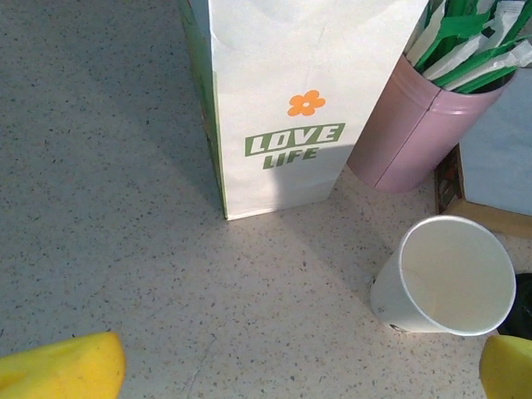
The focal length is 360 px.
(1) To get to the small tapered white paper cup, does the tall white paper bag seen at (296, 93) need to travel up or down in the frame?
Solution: down
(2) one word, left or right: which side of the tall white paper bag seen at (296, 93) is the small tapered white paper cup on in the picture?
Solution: right
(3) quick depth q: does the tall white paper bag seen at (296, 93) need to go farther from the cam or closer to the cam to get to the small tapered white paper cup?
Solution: farther
